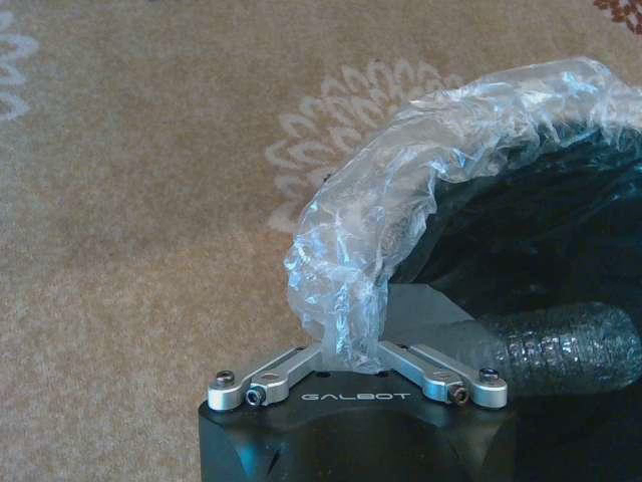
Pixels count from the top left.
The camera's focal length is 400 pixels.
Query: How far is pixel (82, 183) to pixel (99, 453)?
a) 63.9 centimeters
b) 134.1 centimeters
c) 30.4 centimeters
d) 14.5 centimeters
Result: c)
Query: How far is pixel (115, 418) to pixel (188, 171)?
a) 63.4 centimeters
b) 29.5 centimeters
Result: b)
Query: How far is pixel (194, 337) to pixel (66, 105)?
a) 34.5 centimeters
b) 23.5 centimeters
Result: a)
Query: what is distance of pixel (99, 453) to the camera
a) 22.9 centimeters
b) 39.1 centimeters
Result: b)
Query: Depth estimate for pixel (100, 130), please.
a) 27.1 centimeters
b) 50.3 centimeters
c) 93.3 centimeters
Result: b)
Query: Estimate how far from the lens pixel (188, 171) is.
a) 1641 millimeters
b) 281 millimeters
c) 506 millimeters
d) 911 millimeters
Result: c)
